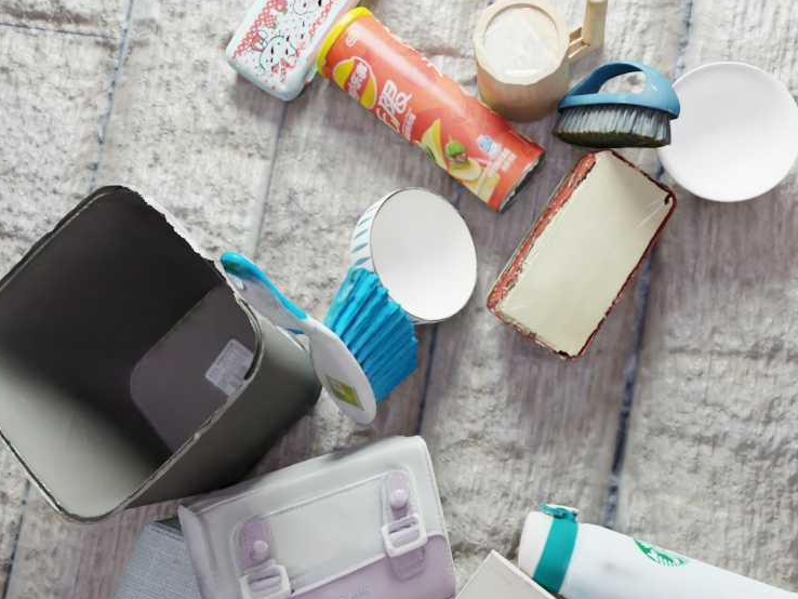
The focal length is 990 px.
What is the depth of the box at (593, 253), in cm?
82.9
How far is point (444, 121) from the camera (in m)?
0.840
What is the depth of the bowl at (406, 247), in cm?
85.4
